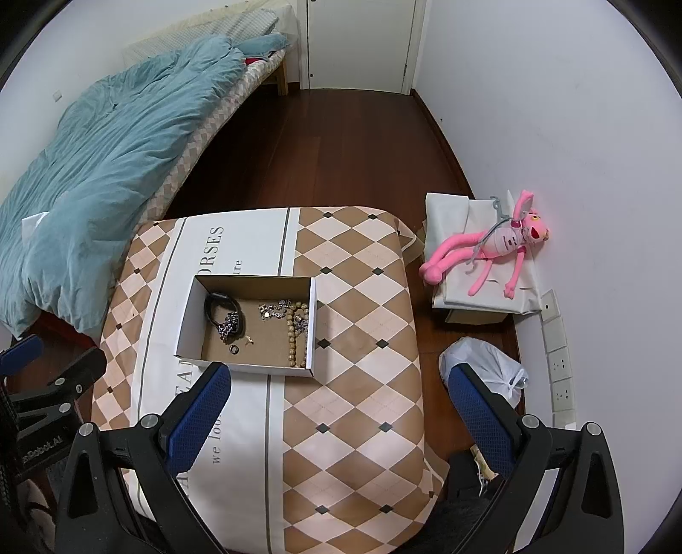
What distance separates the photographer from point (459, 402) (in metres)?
0.10

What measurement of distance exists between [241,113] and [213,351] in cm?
187.7

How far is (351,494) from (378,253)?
1.217 feet

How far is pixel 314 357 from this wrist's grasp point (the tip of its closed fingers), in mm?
236

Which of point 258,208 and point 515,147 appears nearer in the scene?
point 515,147

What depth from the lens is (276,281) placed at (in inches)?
13.47

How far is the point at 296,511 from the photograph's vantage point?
9.94 inches

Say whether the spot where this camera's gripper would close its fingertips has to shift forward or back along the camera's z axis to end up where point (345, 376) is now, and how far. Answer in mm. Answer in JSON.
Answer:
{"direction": "forward", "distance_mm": 216}

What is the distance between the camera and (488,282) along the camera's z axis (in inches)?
27.49

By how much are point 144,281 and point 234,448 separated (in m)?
0.34

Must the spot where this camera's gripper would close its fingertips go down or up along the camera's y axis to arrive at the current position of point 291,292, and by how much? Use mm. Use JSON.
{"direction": "up", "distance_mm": 32}

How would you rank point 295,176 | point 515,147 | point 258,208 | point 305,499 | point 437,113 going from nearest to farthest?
point 305,499 → point 515,147 → point 258,208 → point 295,176 → point 437,113

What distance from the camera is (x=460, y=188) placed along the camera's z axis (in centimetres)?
115.4

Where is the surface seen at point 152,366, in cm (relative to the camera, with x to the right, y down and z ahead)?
(-30.0, 12.4, 33.2)

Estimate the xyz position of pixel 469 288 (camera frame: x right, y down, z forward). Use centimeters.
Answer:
(37.1, -0.4, 68.4)

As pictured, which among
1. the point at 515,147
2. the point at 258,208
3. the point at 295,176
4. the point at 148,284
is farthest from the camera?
the point at 295,176

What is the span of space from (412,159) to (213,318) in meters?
1.31

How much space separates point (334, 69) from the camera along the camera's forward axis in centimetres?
155.0

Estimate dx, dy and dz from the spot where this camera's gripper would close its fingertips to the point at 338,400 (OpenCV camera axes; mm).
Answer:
(-1, 111, 200)

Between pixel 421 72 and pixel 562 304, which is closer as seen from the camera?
pixel 562 304

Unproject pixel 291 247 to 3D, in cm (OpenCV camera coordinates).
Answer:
(-8.0, -7.2, 43.8)

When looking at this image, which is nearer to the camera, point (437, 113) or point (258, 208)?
point (258, 208)

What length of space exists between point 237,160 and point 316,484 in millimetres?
1450

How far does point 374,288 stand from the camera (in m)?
0.41

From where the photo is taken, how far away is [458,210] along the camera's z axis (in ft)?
2.62

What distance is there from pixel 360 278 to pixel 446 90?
4.884 ft

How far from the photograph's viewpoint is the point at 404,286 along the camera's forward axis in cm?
41.0
